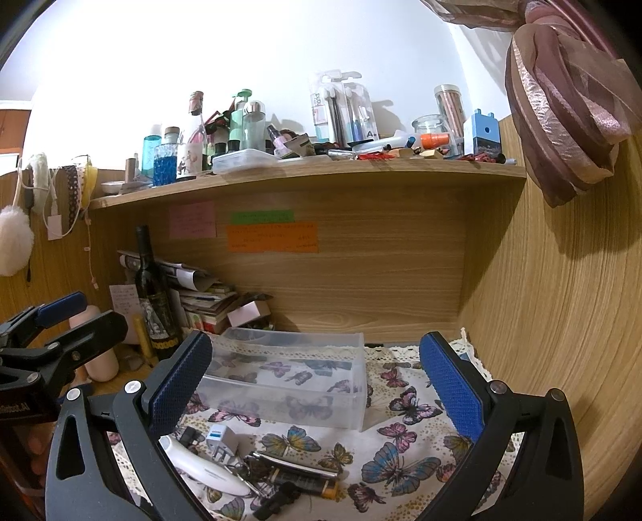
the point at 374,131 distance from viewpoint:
40.8 cm
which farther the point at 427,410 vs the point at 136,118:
The point at 136,118
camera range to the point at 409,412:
30.4 cm
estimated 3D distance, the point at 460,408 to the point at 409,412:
30.6 cm
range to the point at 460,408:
6.5 cm
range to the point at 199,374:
8.9 cm
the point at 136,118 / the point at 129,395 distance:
83.9 cm
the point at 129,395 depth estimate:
5.5 cm
